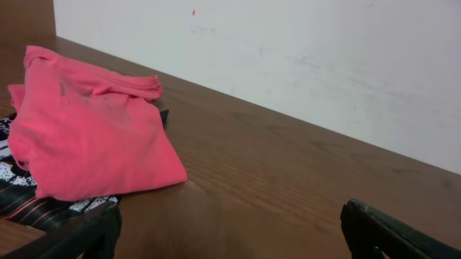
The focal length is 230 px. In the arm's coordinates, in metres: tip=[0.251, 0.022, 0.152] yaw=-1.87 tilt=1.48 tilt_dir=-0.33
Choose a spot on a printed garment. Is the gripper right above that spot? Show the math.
Printed garment: pixel (21, 190)
Where the gripper would land: below the image
Gap right in the image ≈ -0.161 m
Gap up in the image ≈ 0.092 m
Image right, in the arm's axes = (cos(yaw), sin(yaw)) = (cos(-1.87), sin(-1.87)) = (-0.295, -0.956)
Image up, in the arm's axes = (-sin(yaw), cos(yaw)) = (0.956, -0.295)
Move = gap right × image right + gap up × image up = -0.161 × (-0.295, -0.956) + 0.092 × (0.956, -0.295) = (0.135, 0.127) m
New position = tip + move = (0.251, 0.022) + (0.135, 0.127) = (0.386, 0.149) m
Length of the move = √(0.135² + 0.127²) = 0.185 m
Lined up (within 0.02 m)? 0.185 ≥ 0.02, so no
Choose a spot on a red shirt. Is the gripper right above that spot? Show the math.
Red shirt: pixel (87, 137)
Where the gripper would land: below the image
Gap right in the image ≈ -0.126 m
Gap up in the image ≈ 0.138 m
Image right, in the arm's axes = (cos(yaw), sin(yaw)) = (cos(-1.87), sin(-1.87)) = (-0.295, -0.956)
Image up, in the arm's axes = (-sin(yaw), cos(yaw)) = (0.956, -0.295)
Move = gap right × image right + gap up × image up = -0.126 × (-0.295, -0.956) + 0.138 × (0.956, -0.295) = (0.169, 0.080) m
New position = tip + move = (0.251, 0.022) + (0.169, 0.080) = (0.420, 0.102) m
Length of the move = √(0.169² + 0.080²) = 0.187 m
Lined up (within 0.02 m)? 0.187 ≥ 0.02, so no
